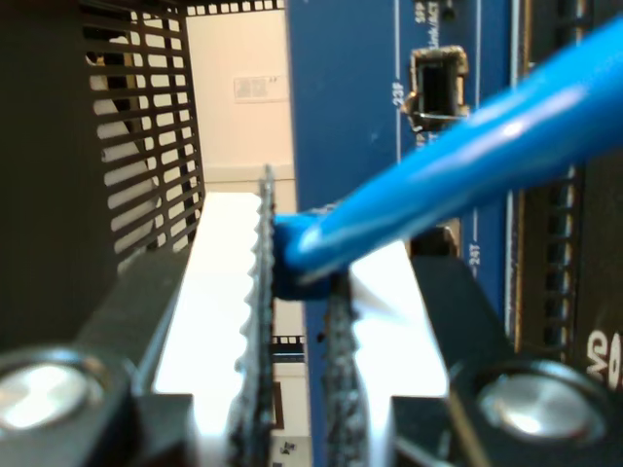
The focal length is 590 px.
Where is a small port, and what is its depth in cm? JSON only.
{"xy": [433, 104], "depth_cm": 12.0}
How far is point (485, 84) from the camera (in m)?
0.12
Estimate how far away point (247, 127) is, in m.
2.33
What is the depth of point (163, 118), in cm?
44.9
